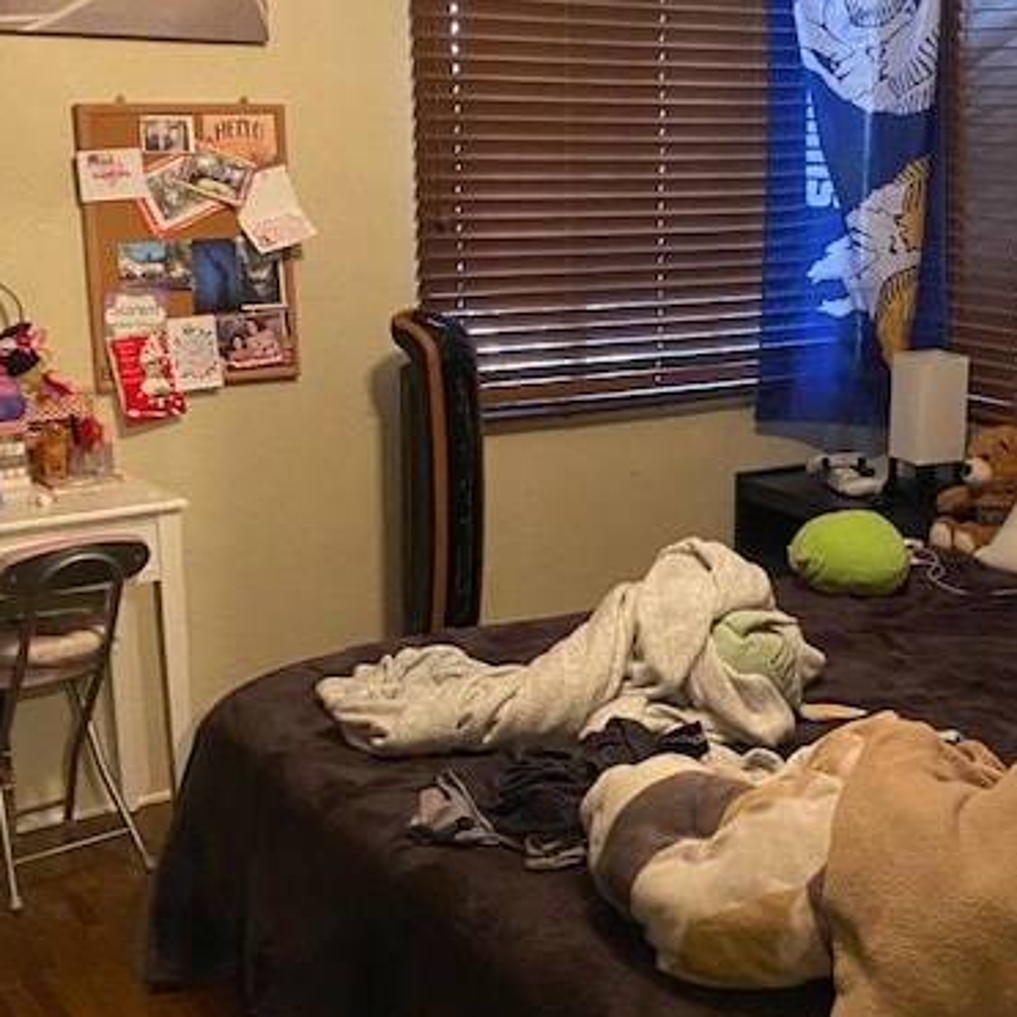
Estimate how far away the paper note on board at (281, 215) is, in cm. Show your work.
Edge pixels: (256, 172), (293, 251)
True size ≈ 19.4 cm
Size in the image = √((293 - 256)² + (251 - 172)²) = 87 px
Focal length ≈ 1710 px
Depth = focal length · true size / size in the image = 1710 · 19.4 / 87 = 381.3 cm
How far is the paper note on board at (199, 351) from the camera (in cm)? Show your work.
Edge pixels: (187, 317), (203, 393)
True size ≈ 17.1 cm
Size in the image = √((203 - 187)² + (393 - 317)²) = 78 px
Depth = focal length · true size / size in the image = 1710 · 17.1 / 78 = 374.9 cm
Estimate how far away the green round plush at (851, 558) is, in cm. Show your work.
Edge pixels: (787, 552), (913, 552)
True size ≈ 27.2 cm
Size in the image = 913 - 787 = 126 px
Depth = focal length · true size / size in the image = 1710 · 27.2 / 126 = 369.1 cm
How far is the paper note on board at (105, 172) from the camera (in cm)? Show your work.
Edge pixels: (75, 174), (145, 174)
True size ≈ 14.5 cm
Size in the image = 145 - 75 = 70 px
Depth = focal length · true size / size in the image = 1710 · 14.5 / 70 = 354.2 cm
